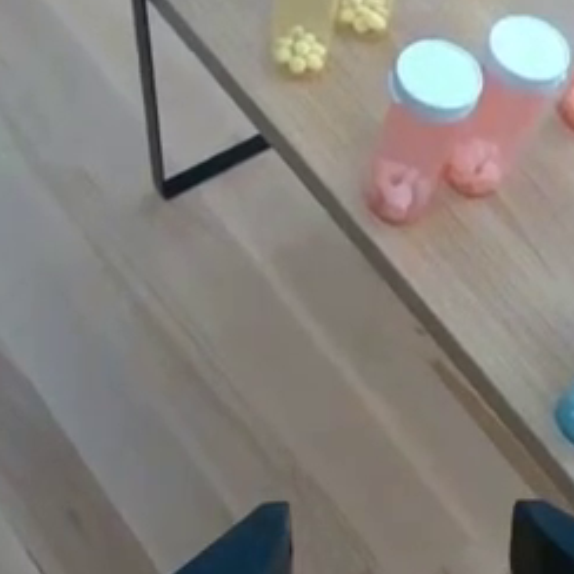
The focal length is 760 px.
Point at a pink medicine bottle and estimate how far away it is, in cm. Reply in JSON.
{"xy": [434, 78], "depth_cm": 22.2}
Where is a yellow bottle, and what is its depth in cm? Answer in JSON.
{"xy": [288, 45], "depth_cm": 29.0}
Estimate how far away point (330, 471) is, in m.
0.390
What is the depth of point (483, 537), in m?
0.391
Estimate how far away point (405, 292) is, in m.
0.270
